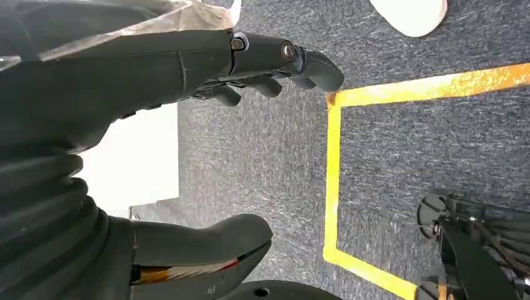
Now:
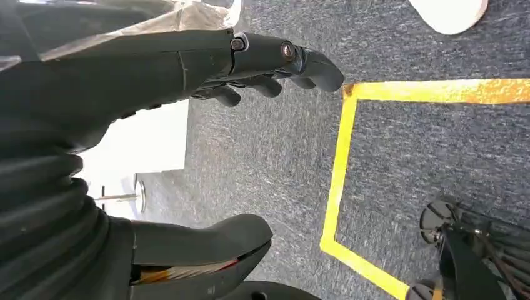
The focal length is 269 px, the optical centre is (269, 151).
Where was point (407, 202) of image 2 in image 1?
[402, 201]
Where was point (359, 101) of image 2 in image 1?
[342, 108]
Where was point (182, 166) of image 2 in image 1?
[177, 194]
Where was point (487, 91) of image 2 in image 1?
[460, 84]
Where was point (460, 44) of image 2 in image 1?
[429, 44]
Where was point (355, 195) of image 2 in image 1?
[351, 200]
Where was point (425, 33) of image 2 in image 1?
[395, 38]
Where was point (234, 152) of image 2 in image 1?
[227, 173]
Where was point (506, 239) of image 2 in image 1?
[501, 223]
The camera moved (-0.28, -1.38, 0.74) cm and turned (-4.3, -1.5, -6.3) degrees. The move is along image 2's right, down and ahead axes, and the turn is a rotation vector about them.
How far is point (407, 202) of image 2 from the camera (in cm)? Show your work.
Same point in image 1: (402, 201)
Lens distortion: small
Corrected for the turn = (402, 201) rotated by (4.3, 1.5, 6.3) degrees = (404, 196)
Shift in y = 196 - 202 = -6 px, too small to triangulate
Estimated depth ~ 57.2 cm
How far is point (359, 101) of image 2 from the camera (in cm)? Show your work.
Same point in image 1: (342, 108)
Lens distortion: small
Corrected for the turn = (342, 108) rotated by (4.3, 1.5, 6.3) degrees = (356, 96)
Shift in y = 96 - 101 = -5 px, too small to triangulate
Estimated depth ~ 67.3 cm
